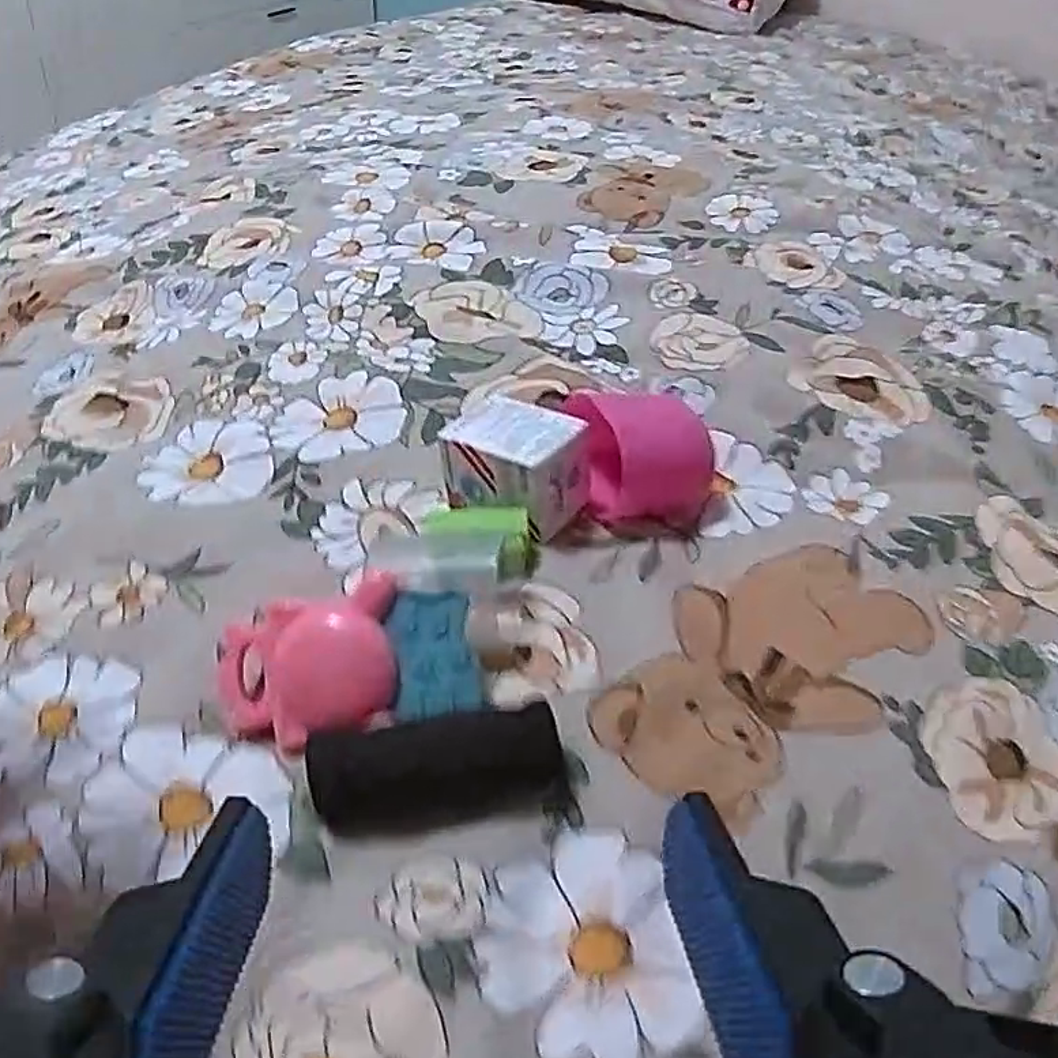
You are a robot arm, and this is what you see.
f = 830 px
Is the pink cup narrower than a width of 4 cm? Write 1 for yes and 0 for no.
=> 0
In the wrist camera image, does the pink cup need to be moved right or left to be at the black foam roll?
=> Left
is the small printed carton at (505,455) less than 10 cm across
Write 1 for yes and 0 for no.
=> 1
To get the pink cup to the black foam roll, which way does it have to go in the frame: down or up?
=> Down
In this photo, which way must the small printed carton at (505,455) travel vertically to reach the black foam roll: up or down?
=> Down
